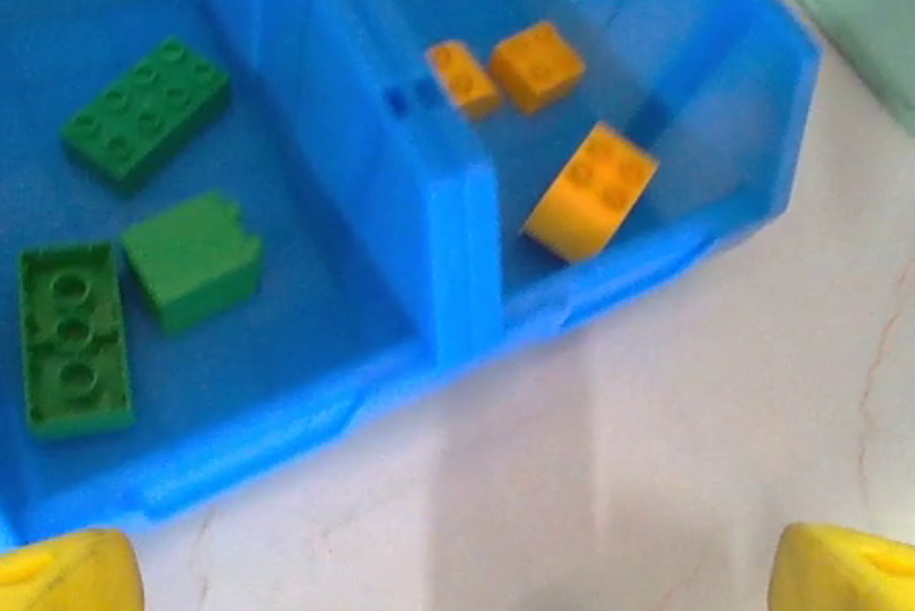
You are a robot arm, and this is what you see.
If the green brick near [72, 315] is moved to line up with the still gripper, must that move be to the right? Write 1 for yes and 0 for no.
1
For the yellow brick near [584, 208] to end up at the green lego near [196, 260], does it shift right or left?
left
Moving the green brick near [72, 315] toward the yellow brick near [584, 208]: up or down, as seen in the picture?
up
